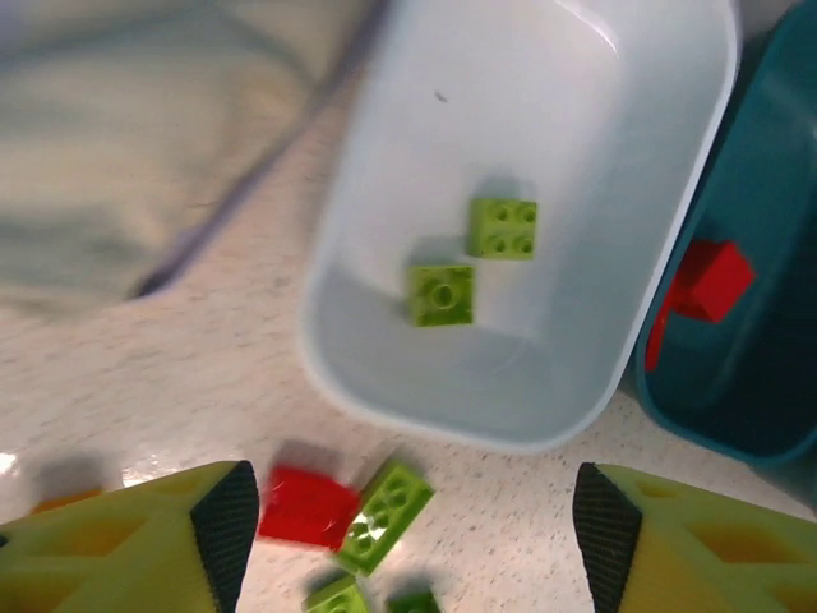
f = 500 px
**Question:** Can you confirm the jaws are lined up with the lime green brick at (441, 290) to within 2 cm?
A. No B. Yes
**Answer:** A

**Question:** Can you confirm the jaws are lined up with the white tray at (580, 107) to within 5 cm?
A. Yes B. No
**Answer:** B

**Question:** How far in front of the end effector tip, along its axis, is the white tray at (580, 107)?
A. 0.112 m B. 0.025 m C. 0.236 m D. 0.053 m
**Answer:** C

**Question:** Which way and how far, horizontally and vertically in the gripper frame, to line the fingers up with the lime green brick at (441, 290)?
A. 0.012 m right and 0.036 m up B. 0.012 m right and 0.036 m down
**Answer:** B

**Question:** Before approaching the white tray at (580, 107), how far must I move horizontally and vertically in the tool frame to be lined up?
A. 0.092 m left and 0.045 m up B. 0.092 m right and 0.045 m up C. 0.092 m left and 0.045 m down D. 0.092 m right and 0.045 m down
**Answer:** B

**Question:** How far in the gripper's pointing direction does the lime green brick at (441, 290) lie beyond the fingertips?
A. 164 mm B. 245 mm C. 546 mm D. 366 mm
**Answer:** A

